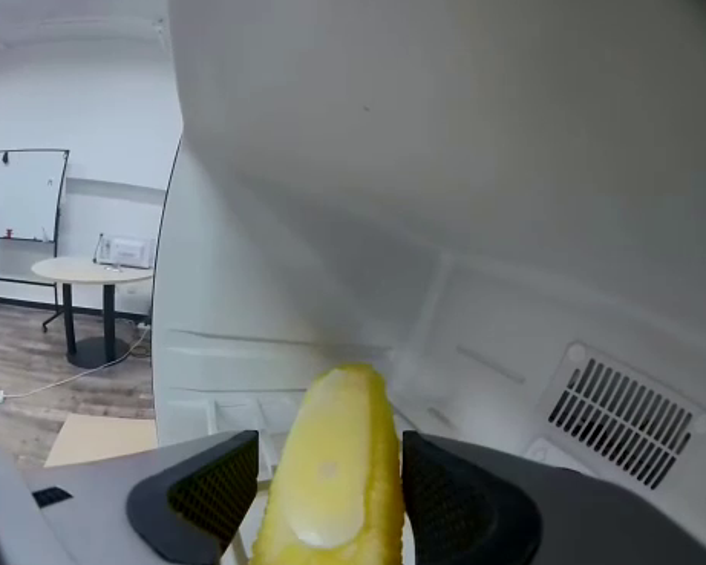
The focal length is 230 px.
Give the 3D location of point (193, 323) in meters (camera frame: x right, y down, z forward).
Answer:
(-0.083, 0.020, 0.103)

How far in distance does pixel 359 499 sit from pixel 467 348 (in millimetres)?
128

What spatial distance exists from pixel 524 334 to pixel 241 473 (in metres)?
0.17

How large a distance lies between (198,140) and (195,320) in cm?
8.7

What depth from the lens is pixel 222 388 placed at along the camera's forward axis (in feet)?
0.38

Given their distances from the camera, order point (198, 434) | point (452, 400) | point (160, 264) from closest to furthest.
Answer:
point (160, 264), point (198, 434), point (452, 400)

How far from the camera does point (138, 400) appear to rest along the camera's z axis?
1.00m

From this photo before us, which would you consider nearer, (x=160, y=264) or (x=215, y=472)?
(x=215, y=472)

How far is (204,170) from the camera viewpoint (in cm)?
8.8

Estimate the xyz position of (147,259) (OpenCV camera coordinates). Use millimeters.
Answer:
(-1648, -246, 1474)

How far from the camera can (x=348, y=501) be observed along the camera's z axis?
5.4cm

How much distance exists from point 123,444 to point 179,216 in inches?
19.24

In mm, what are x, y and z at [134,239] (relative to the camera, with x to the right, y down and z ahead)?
(-1675, -401, 1352)

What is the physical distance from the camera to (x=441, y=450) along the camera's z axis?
68 millimetres

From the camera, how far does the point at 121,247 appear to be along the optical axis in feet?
4.25

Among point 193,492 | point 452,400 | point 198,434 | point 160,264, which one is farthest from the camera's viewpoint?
point 452,400

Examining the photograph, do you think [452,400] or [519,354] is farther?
[452,400]

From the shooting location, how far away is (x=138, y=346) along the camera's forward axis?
1.51m

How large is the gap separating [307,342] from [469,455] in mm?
102

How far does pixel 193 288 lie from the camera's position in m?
0.10

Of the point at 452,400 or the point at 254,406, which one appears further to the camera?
the point at 452,400

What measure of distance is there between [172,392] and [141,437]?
16.20 inches

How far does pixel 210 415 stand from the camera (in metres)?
0.11
